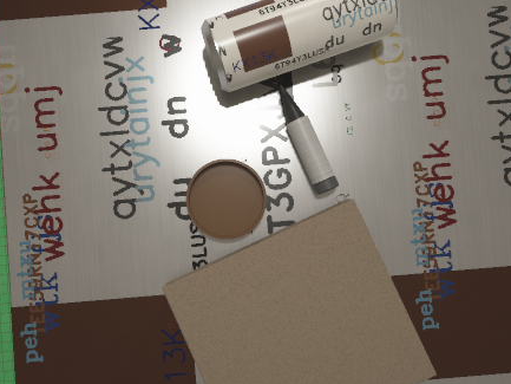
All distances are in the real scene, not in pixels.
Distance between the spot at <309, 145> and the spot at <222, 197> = 7.7 cm
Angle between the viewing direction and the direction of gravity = 3°
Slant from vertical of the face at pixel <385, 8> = 58°
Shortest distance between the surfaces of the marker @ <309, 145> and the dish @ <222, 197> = 3.4 cm
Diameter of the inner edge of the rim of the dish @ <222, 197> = 5.6 cm
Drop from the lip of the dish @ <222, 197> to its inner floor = 0.9 cm
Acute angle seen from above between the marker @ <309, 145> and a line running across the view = 66°
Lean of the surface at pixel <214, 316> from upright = 90°
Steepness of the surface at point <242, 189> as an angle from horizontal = 0°
